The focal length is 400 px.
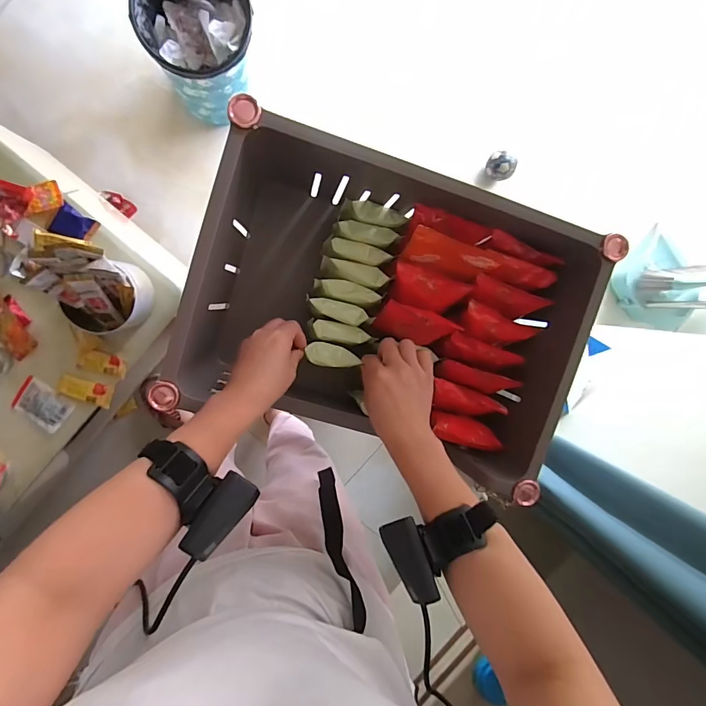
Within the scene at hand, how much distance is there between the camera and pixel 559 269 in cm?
47.2

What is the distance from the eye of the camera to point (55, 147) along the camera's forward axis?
3.313ft

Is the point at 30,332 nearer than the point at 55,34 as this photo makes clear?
Yes

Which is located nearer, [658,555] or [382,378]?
[382,378]

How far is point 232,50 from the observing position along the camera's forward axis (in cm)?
79.0

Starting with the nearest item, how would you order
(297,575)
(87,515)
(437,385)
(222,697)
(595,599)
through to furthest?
1. (222,697)
2. (87,515)
3. (297,575)
4. (437,385)
5. (595,599)

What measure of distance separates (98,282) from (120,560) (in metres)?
0.46

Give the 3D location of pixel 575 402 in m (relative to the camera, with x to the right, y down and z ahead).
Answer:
(0.589, 0.128, 1.103)

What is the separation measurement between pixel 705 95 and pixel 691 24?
223mm

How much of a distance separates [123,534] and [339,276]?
33.7 cm

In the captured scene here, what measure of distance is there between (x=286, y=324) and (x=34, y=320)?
1.939ft

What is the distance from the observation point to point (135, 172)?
3.530 feet

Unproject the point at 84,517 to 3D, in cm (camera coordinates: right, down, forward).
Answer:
(-19.4, 11.8, 28.2)

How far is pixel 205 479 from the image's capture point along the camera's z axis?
0.34m

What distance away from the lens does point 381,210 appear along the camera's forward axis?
1.539 feet

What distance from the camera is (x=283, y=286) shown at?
0.54m

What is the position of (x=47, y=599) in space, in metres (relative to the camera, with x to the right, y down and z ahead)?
(-0.193, 0.155, 0.248)

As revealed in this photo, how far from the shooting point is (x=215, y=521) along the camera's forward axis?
12.90 inches

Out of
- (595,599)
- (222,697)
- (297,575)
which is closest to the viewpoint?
(222,697)

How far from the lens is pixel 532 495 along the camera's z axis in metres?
0.46

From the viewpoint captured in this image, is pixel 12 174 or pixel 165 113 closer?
pixel 12 174

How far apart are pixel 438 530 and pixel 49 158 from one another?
115.0 centimetres

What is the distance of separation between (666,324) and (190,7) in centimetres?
147.9
